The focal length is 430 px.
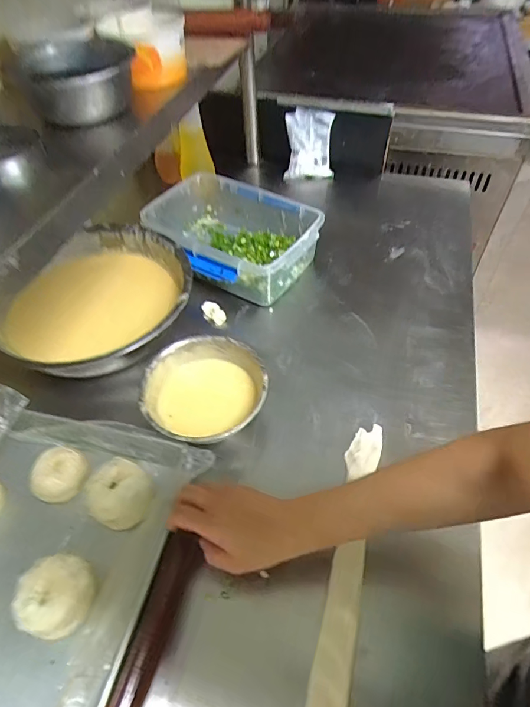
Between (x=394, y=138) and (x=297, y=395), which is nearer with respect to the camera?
(x=297, y=395)

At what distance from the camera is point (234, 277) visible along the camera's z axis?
706 millimetres

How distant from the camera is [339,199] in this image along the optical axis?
3.478ft

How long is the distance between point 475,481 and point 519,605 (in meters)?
1.191

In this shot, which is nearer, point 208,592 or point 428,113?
point 208,592

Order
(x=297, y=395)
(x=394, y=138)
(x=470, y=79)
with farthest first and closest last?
(x=470, y=79) > (x=394, y=138) > (x=297, y=395)

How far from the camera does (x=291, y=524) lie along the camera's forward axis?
16.31 inches

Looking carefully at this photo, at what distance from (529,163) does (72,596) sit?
122.7cm

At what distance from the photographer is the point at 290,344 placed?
69.8cm

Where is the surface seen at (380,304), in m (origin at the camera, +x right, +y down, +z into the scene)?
(0.202, -0.086, 0.750)

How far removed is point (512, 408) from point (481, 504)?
137.9 centimetres

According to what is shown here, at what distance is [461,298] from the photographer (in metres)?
0.753

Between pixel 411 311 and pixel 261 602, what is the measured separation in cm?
49.8

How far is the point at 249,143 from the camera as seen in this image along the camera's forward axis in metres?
1.064

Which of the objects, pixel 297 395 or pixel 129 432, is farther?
pixel 297 395

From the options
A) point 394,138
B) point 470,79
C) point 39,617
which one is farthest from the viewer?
point 470,79

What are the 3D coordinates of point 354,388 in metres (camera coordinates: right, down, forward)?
(0.131, 0.052, 0.632)

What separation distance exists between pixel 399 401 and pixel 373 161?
73.8 centimetres

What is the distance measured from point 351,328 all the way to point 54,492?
1.600 ft

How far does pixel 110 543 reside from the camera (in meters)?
0.504

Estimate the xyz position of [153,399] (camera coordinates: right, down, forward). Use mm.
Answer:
(-152, 63, 586)

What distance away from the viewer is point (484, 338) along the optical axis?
5.402 ft

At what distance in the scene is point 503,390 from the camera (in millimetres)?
1567
